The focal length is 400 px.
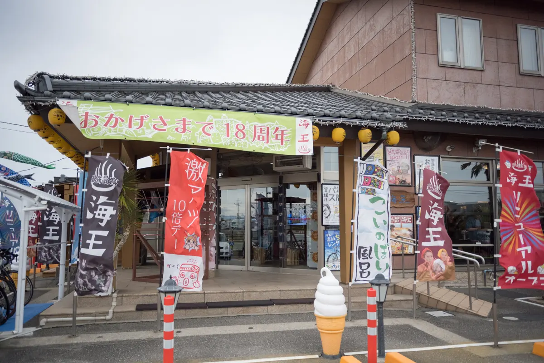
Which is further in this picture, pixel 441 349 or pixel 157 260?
pixel 157 260

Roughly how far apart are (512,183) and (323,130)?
11.4 feet

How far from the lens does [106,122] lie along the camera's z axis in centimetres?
655

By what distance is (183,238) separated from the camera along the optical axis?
6027 millimetres

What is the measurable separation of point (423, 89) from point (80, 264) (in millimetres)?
9334

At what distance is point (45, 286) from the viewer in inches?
416

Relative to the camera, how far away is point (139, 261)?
12.4 metres

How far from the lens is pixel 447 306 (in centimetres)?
772

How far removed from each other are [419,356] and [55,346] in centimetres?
498

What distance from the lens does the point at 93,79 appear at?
10008 mm

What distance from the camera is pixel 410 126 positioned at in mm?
9680

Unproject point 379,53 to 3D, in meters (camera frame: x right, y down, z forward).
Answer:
(3.37, -4.00, 12.38)

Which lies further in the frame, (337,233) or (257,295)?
(337,233)

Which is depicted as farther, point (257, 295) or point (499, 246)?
point (499, 246)

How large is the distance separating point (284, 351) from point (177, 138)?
3.81 m

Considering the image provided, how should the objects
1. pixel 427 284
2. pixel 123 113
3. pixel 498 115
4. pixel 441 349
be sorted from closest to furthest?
pixel 441 349, pixel 123 113, pixel 427 284, pixel 498 115

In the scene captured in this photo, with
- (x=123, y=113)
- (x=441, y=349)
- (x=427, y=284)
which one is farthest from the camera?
(x=427, y=284)

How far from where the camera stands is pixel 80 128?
253 inches

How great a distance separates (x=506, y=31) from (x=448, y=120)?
172 inches

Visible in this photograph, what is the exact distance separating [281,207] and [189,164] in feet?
16.1

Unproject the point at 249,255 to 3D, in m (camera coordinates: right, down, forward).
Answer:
(-0.65, 2.10, 11.19)

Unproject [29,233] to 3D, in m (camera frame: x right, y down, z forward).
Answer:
(-6.44, 1.39, 10.51)

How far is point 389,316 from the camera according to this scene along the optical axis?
7.38m
